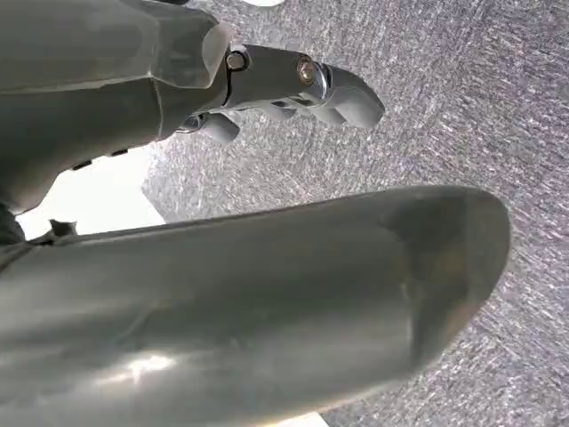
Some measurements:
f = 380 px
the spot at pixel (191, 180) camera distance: 124.4 centimetres
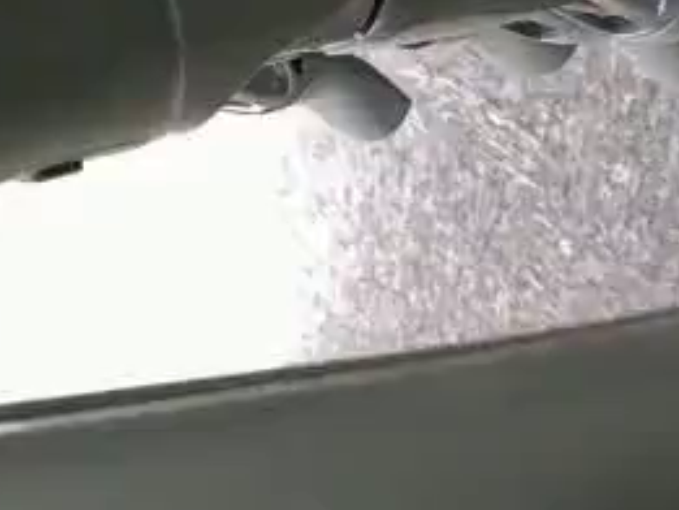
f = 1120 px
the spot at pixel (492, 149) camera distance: 105.4 centimetres
